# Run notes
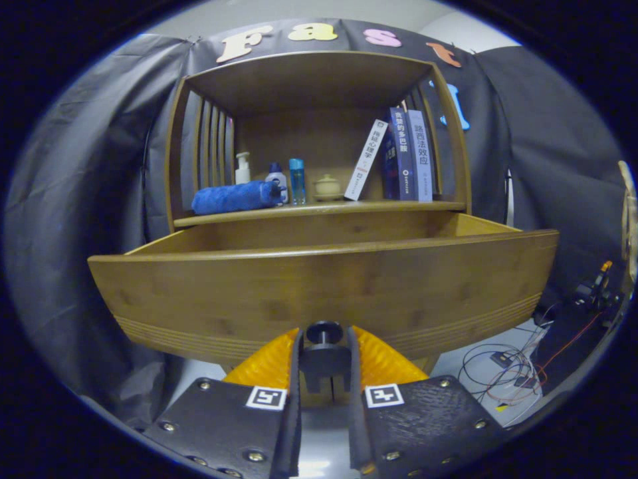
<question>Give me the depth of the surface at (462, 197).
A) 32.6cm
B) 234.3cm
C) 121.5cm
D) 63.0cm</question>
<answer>A) 32.6cm</answer>
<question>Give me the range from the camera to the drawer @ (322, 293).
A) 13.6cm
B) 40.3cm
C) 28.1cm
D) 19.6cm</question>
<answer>A) 13.6cm</answer>
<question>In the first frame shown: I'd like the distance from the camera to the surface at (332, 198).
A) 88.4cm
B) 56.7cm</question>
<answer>B) 56.7cm</answer>
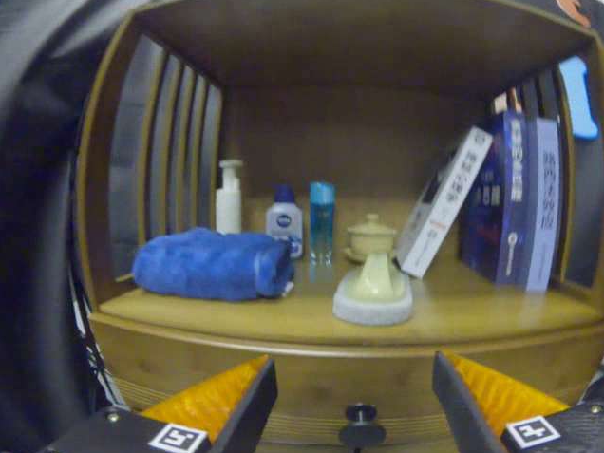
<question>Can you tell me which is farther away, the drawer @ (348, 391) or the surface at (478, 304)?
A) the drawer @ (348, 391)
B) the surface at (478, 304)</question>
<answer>B) the surface at (478, 304)</answer>
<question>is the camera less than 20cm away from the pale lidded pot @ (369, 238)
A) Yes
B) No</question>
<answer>B) No</answer>
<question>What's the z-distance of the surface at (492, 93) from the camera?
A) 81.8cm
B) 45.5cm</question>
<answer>B) 45.5cm</answer>
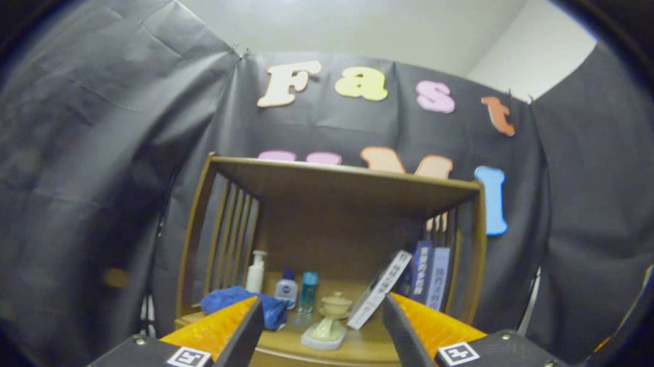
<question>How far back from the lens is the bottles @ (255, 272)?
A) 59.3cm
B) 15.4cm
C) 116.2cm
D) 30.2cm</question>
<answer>A) 59.3cm</answer>
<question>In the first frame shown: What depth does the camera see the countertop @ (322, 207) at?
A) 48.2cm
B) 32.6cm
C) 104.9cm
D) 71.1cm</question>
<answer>B) 32.6cm</answer>
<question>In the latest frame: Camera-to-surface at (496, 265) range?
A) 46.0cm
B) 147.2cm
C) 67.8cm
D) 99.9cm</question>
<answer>C) 67.8cm</answer>
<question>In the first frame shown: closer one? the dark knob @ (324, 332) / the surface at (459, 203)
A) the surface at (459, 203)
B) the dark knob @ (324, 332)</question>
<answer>B) the dark knob @ (324, 332)</answer>
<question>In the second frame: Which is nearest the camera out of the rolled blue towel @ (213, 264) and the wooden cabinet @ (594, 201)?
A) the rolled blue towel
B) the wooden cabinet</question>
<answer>A) the rolled blue towel</answer>
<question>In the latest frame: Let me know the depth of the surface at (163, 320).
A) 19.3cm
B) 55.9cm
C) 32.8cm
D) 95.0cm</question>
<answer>B) 55.9cm</answer>
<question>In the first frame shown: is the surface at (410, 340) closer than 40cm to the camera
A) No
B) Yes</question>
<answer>B) Yes</answer>
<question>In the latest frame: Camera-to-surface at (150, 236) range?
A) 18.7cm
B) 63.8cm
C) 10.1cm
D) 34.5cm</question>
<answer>B) 63.8cm</answer>
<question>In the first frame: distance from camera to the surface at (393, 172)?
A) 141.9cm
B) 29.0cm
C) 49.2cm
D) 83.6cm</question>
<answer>C) 49.2cm</answer>
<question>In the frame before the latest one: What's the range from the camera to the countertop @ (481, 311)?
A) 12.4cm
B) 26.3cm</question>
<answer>B) 26.3cm</answer>
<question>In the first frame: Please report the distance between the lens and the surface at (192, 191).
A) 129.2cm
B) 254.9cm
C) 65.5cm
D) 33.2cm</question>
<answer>C) 65.5cm</answer>
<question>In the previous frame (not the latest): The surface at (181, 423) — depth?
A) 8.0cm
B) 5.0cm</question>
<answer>A) 8.0cm</answer>
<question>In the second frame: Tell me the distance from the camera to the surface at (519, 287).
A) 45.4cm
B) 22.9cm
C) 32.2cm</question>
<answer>C) 32.2cm</answer>
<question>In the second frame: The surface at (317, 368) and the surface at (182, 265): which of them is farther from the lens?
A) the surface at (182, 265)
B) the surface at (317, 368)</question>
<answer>A) the surface at (182, 265)</answer>
